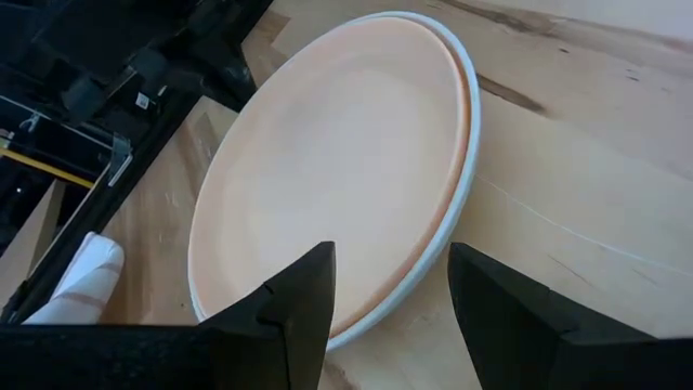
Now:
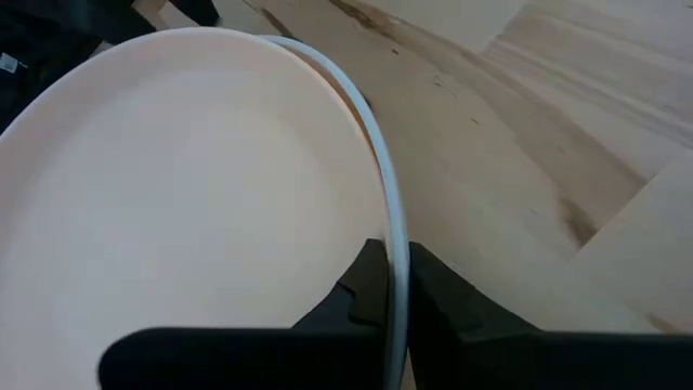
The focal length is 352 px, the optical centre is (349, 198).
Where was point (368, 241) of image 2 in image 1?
moved
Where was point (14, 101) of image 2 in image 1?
[147, 136]
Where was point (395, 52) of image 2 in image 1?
[566, 52]
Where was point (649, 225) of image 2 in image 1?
out of view
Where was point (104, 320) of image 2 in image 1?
hidden
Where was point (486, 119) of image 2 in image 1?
out of view
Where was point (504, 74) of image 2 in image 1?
out of view
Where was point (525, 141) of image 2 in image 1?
out of view
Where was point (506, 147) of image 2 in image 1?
out of view
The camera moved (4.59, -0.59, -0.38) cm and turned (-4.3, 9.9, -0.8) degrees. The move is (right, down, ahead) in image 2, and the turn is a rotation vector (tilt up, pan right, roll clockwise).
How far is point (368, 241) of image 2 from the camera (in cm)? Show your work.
In image 1: it moved, so can't triangulate
Depth by eye ≈ 10.6 cm
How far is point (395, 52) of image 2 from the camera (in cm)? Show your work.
In image 1: (566, 52)
Lens distortion: small
Without the rotation = (566, 52) rotated by (4.3, -9.9, 0.8) degrees = (497, 37)
Parallax in x = 497 - 395 = 102 px
Pixels from centre = 497 - 349 = 148 px
Depth = (focal length × move right - pixels from centre × move ahead) / parallax = (352 × 4.59 - 148 × (-0.38)) / 102 = (1615.68 - (-56.24)) / 102 = 1671.92 / 102 = 16.4 cm
